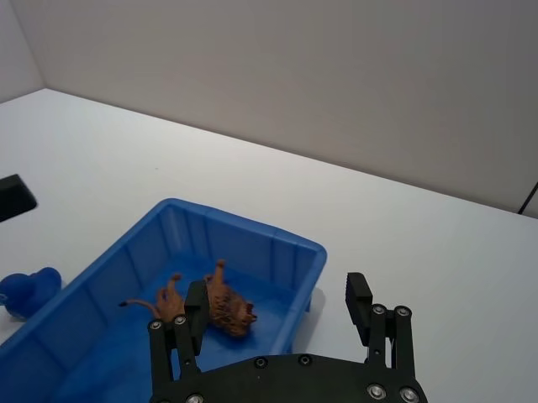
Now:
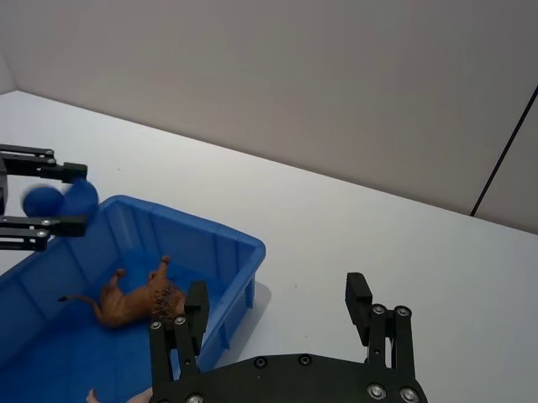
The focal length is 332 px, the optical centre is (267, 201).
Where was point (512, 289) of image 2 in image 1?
out of view
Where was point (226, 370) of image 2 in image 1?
on the gripper
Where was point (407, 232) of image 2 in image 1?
[457, 232]
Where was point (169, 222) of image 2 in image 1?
[224, 226]
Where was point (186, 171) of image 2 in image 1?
[224, 170]
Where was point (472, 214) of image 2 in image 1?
[520, 212]
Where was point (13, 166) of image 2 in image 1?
moved
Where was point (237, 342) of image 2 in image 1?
[298, 347]
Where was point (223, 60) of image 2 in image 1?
[262, 56]
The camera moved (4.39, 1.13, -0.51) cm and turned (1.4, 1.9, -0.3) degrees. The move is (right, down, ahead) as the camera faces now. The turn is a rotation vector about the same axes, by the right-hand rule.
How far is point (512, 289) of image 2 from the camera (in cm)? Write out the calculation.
Same point in image 1: out of view, so can't triangulate
Estimated depth ~ 35.3 cm
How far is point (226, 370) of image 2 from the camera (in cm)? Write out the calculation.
Same point in image 1: it moves with the camera, so can't triangulate
Estimated depth ~ 11.3 cm
